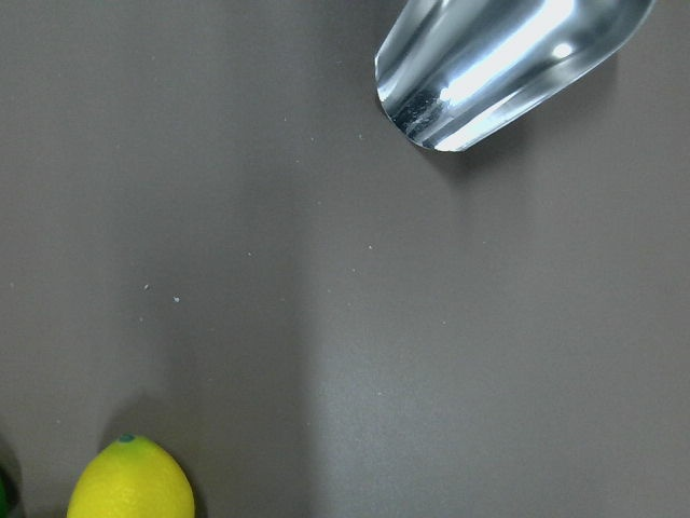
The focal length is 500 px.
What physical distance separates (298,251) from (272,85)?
3.80 inches

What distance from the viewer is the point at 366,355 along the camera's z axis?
0.299 metres

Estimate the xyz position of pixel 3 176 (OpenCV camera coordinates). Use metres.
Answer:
(-0.205, -0.048, 0.297)

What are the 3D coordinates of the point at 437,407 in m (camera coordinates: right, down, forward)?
(0.055, 0.090, 0.300)

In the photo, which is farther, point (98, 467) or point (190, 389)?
point (190, 389)

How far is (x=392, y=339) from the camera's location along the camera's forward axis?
297 mm

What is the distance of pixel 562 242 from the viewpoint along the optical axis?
28.7cm

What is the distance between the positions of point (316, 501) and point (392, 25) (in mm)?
286

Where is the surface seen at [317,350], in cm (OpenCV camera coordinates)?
(-1.7, 5.6, 29.9)

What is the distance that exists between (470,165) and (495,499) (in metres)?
0.202

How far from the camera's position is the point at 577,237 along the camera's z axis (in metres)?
0.287

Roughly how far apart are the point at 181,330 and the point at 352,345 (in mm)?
104

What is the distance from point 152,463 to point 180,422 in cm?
3.6

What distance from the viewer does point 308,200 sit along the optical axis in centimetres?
29.1

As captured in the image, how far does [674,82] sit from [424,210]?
155 mm

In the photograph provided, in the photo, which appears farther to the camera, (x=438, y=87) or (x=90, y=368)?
(x=90, y=368)

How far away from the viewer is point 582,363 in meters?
0.294

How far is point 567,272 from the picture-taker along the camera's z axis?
289 millimetres

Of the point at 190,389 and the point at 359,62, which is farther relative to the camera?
the point at 190,389

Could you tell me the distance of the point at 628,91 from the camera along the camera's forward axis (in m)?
0.278

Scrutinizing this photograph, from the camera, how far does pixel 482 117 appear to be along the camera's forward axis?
10.40 inches
